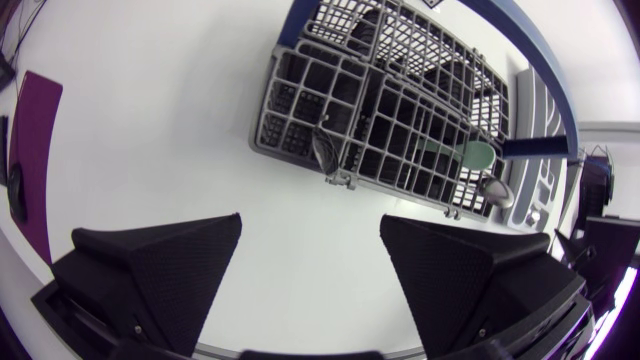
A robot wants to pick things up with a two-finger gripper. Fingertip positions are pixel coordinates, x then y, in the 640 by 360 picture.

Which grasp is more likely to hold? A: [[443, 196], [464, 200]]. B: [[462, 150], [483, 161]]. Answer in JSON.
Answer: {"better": "B", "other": "misses"}

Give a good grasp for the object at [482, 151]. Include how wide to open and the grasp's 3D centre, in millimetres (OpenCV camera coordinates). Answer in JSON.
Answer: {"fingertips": [[471, 196], [472, 115]], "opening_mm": 64, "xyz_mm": [128, -6, 144]}

